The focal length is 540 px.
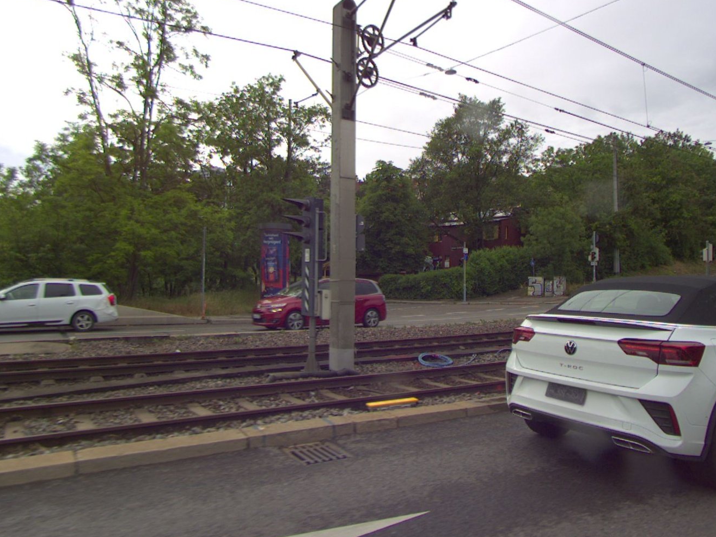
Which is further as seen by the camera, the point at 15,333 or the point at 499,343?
the point at 15,333

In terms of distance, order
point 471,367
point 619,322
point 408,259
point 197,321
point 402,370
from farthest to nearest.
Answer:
point 408,259 → point 197,321 → point 402,370 → point 471,367 → point 619,322

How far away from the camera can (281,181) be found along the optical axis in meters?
32.6

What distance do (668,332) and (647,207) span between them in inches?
1896

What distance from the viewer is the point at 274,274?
25640mm

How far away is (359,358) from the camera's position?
1066 centimetres

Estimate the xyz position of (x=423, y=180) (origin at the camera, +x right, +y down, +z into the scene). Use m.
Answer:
(6.12, -7.85, 50.02)

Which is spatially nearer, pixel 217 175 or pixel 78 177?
pixel 78 177

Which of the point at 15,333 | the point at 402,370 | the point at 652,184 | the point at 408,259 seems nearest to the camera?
the point at 402,370

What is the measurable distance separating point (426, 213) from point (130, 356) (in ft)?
141

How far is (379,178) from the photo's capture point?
4627 cm

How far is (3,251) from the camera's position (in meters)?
18.9

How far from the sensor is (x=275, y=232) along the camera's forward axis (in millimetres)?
25686

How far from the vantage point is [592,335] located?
3.39m

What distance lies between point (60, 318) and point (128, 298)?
1.92 meters

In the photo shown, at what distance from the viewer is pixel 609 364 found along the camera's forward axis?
333 centimetres

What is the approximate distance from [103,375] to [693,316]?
8.19 m

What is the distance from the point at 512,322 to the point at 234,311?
21820 mm

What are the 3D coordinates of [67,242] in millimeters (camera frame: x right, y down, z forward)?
(-10782, -913, 19741)

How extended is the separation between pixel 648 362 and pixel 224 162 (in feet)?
124

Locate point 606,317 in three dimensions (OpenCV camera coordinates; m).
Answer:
(1.63, 0.31, 3.53)

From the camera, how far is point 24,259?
21.4 m

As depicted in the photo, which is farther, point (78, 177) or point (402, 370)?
point (78, 177)
